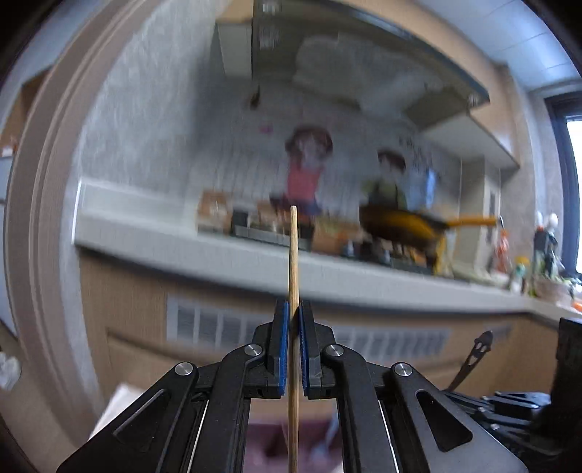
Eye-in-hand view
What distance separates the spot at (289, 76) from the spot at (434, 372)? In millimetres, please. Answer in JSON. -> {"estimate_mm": 1166}
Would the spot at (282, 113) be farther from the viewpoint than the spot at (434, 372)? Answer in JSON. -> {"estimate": true}
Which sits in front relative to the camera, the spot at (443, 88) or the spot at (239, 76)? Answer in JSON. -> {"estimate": "spot at (443, 88)"}
